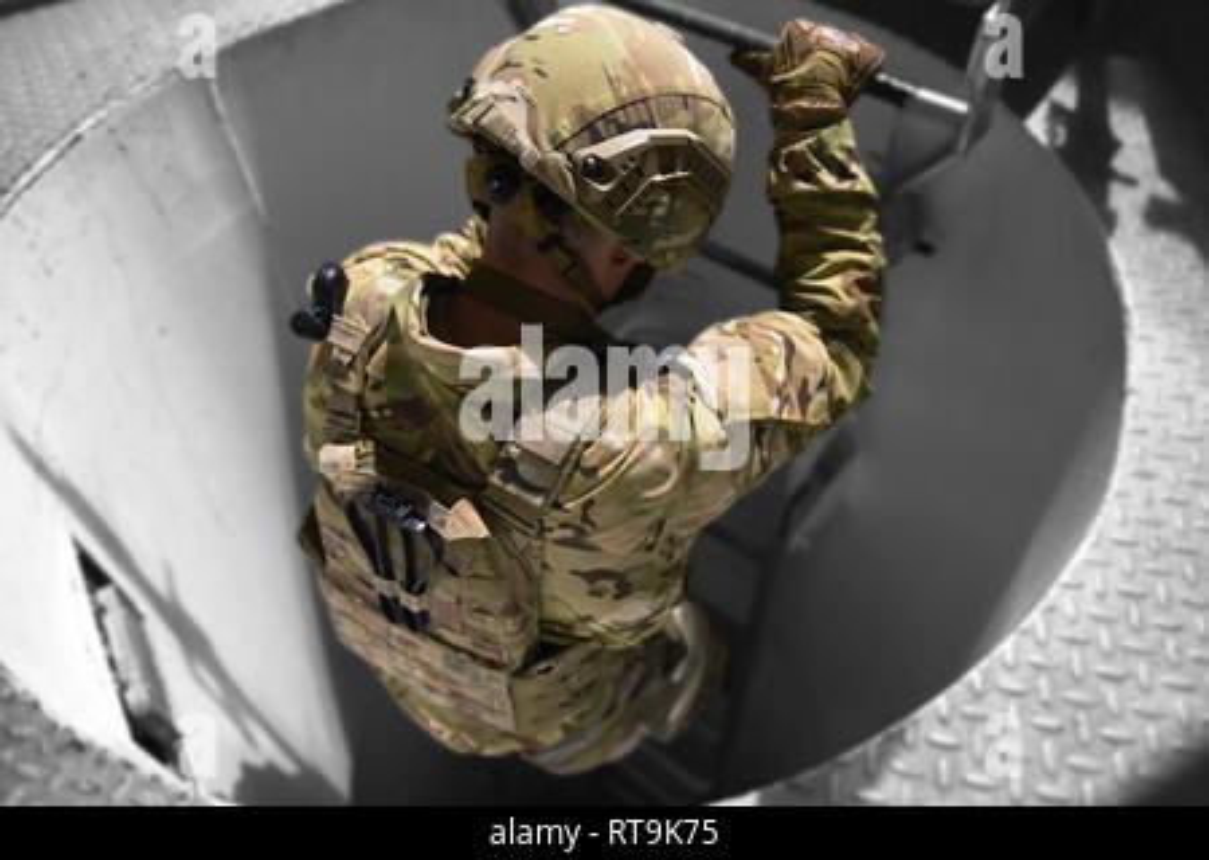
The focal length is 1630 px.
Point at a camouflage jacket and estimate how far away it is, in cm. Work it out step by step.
Position in the image: (578, 487)
Endpoints: (358, 649), (874, 219)
Apparent span = sqrt((874 - 358)^2 + (649 - 219)^2) = 672 px
Actual span: about 63.6 cm
Distance from the camera = focal length * actual span / apparent span = 1630 * 63.6 / 672 = 154.3 cm
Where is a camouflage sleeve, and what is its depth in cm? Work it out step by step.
Position in the image: (721, 407)
Endpoints: (570, 632), (871, 186)
Apparent span = sqrt((871 - 570)^2 + (632 - 186)^2) = 538 px
Actual span: about 49.6 cm
Distance from the camera = focal length * actual span / apparent span = 1630 * 49.6 / 538 = 150.3 cm
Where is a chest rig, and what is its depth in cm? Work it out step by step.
Position in the image: (439, 554)
Endpoints: (315, 275), (530, 743)
Apparent span = sqrt((530 - 315)^2 + (743 - 275)^2) = 515 px
Actual span: about 49.8 cm
Distance from the camera = focal length * actual span / apparent span = 1630 * 49.8 / 515 = 157.6 cm
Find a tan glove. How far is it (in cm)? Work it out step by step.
Position in the image: (812, 73)
Endpoints: (734, 65), (885, 57)
Apparent span = sqrt((885 - 734)^2 + (65 - 57)^2) = 151 px
Actual span: about 15.0 cm
Distance from the camera = focal length * actual span / apparent span = 1630 * 15.0 / 151 = 161.9 cm
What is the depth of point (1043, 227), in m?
1.804
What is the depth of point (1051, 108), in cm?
184.4
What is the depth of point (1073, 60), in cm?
189.2
